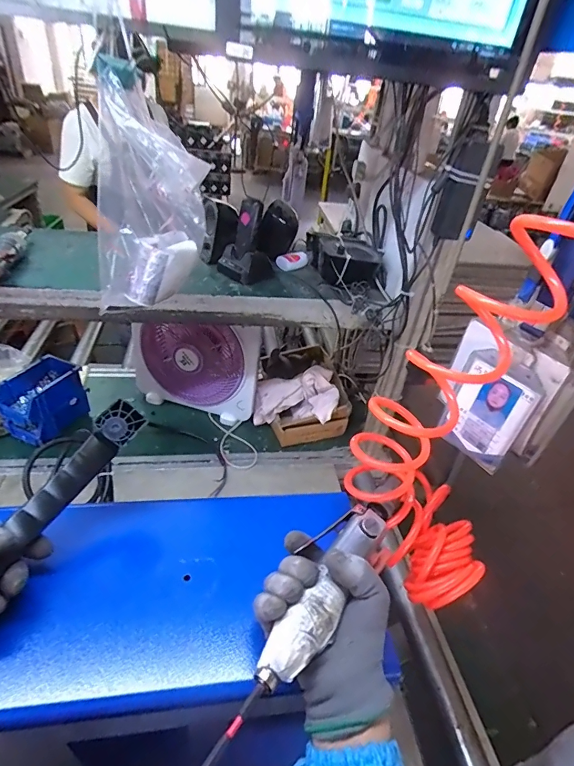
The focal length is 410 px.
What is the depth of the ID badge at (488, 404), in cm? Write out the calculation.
Endpoints: (518, 364), (463, 453)
True size ~ 10.6 cm
Apparent size = sqrt((518 - 463)**2 + (453 - 364)**2) = 105 px
Distance from the camera = focal length * true size / apparent size = 410 * 10.6 / 105 = 41.4 cm
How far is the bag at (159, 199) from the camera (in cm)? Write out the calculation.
Endpoints: (129, 63), (130, 307)
True size ~ 32.4 cm
Apparent size = sqrt((130 - 129)**2 + (307 - 63)**2) = 244 px
Distance from the camera = focal length * true size / apparent size = 410 * 32.4 / 244 = 54.4 cm
